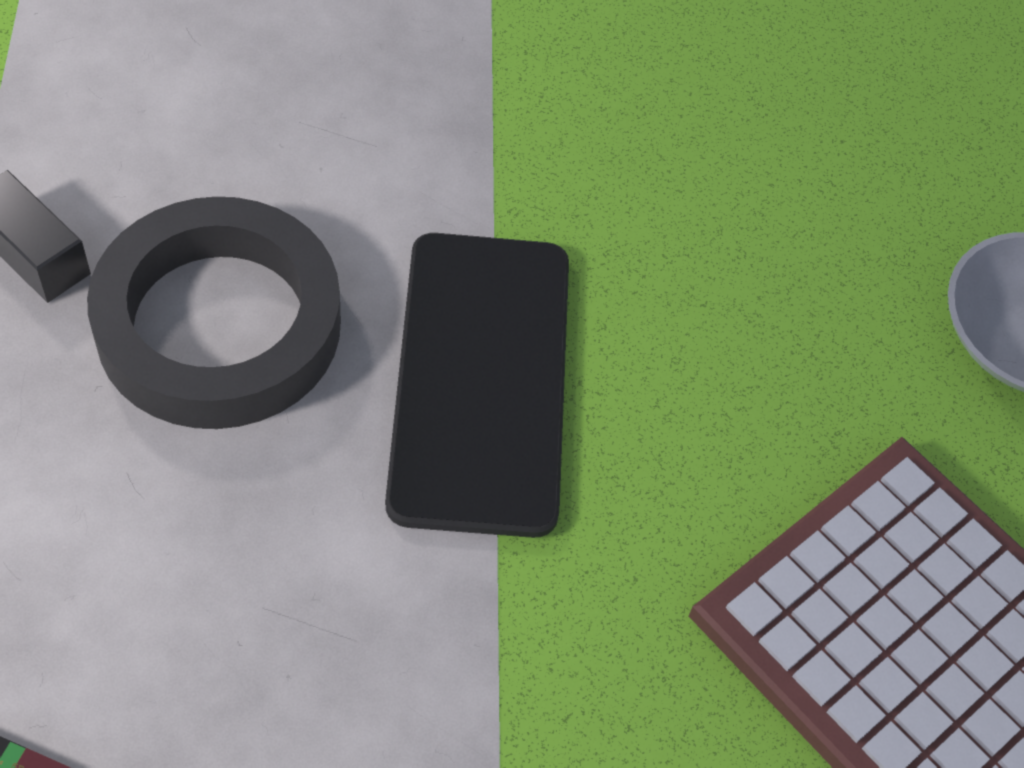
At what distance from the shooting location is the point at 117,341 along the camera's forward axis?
26.09 inches

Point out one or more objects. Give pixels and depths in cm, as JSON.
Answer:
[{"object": "phone", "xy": [480, 387], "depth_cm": 68.2}]

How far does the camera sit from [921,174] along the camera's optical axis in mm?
778

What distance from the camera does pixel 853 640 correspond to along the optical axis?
62.2 cm

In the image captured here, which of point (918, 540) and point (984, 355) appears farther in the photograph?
point (984, 355)

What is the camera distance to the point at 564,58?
0.802 meters

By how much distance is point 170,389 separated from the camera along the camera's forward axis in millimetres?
652

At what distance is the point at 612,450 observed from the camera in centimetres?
68.0

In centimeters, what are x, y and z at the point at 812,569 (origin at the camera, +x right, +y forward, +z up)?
(12.4, 63.8, -7.7)

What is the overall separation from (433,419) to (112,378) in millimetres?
141

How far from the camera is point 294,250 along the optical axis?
0.695 meters

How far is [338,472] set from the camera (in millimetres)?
664

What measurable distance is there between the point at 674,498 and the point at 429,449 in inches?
4.27

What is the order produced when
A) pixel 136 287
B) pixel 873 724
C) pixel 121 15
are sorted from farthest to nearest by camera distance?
pixel 121 15
pixel 136 287
pixel 873 724

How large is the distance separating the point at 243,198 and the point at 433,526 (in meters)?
0.181

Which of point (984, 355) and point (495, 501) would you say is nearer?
point (495, 501)

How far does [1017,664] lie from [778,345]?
0.180 meters

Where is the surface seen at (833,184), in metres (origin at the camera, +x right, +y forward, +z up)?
(0.161, 0.771, 0.100)
